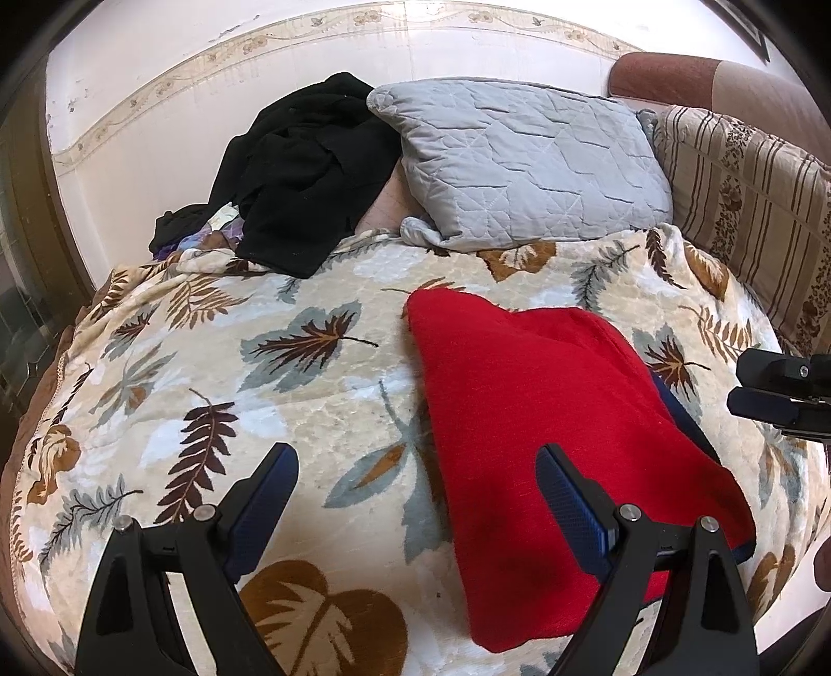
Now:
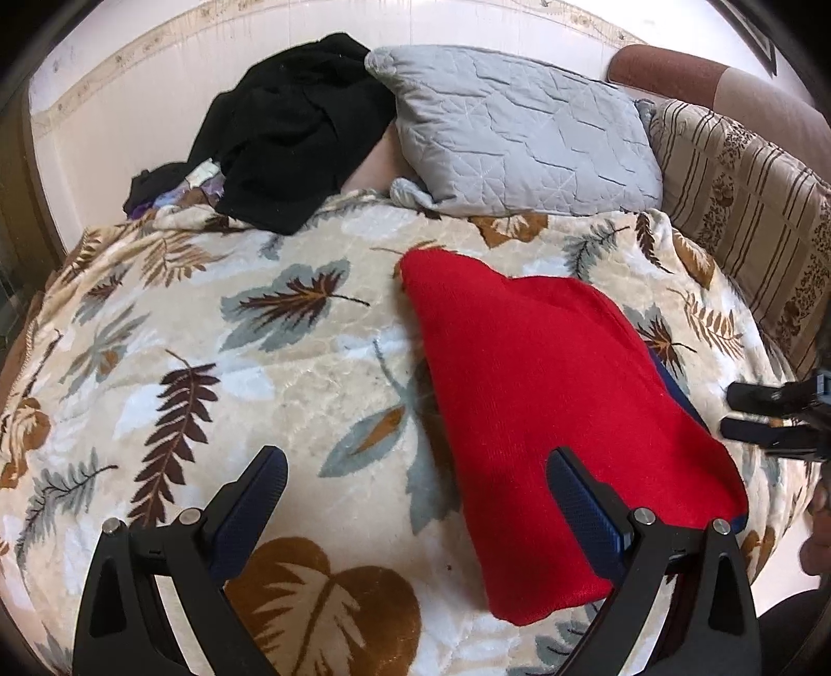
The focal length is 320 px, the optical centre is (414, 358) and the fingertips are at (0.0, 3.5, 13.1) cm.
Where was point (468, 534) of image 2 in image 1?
[456, 560]
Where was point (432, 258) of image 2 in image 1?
[437, 297]
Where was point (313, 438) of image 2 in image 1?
[320, 472]
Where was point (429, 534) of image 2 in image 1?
[422, 563]
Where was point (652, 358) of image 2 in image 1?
[655, 383]
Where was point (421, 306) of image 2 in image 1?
[425, 344]
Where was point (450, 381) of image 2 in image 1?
[445, 415]
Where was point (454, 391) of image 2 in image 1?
[449, 424]
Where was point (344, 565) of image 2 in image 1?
[341, 587]
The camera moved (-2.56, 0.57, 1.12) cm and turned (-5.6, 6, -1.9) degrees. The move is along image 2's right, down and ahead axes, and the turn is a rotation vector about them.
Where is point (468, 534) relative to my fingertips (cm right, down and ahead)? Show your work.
In image 1: (456, 560)
Lens distortion: large, but it mostly cancels out here
Corrected for the turn = (456, 560) rotated by (5.6, -6, 1.9) degrees = (415, 518)
Disparity in x = 415 - 468 = -53 px
Pixels from centre = 415 - 414 = 1 px
Depth = (focal length · move right - pixels from centre · move ahead) / disparity = (320 · (-2.56) - 1 · 1.12) / (-53) = (-819.2 - 1.12) / (-53) = -820.32 / (-53) = 15.5 cm
Right of the camera ≈ 3.0 cm
Down from the camera ≈ 9.6 cm
From the fingertips = (right, down, depth) - fingertips = (3.0, 9.6, 15.5) - (0.0, 3.5, 13.1) = (3.0, 6.1, 2.4) cm
Between the fingers? no
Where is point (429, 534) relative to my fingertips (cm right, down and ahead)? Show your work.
In image 1: (422, 563)
Lens distortion: large, but it mostly cancels out here
Corrected for the turn = (422, 563) rotated by (5.6, -6, 1.9) degrees = (383, 522)
Disparity in x = 383 - 429 = -46 px
Pixels from centre = 383 - 414 = -31 px
Depth = (focal length · move right - pixels from centre · move ahead) / disparity = (320 · (-2.56) - (-31) · 1.12) / (-46) = (-819.2 - (-34.72)) / (-46) = -784.48 / (-46) = 17.1 cm
Right of the camera ≈ 0.9 cm
Down from the camera ≈ 10.6 cm
From the fingertips = (right, down, depth) - fingertips = (0.9, 10.6, 17.1) - (0.0, 3.5, 13.1) = (0.9, 7.1, 4.0) cm
Between the fingers? no
